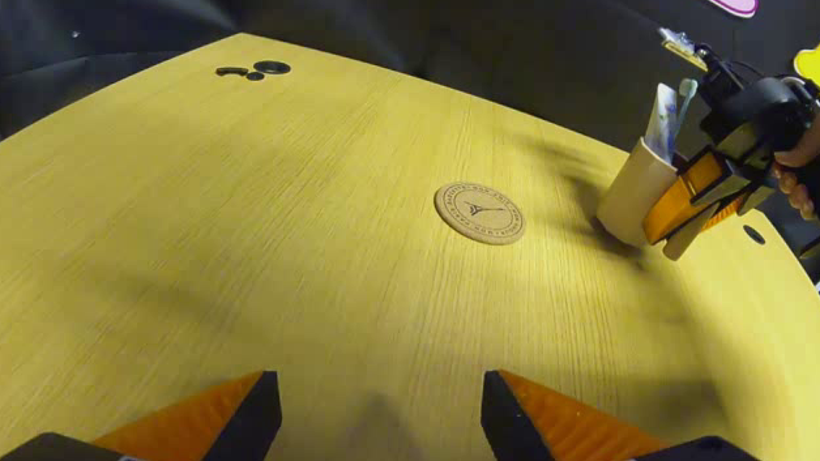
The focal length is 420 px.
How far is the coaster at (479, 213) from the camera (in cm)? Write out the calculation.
Physical span ≈ 9.2 cm
Edge pixels: (433, 197), (524, 228)
Span in pixels = √((524 - 433)² + (228 - 197)²) = 96 px
Depth = focal length × physical span / span in pixels = 420 × 9.2 / 96 = 40.2 cm
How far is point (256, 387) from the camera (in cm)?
12.9
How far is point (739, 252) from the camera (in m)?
0.464
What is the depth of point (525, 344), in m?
0.260
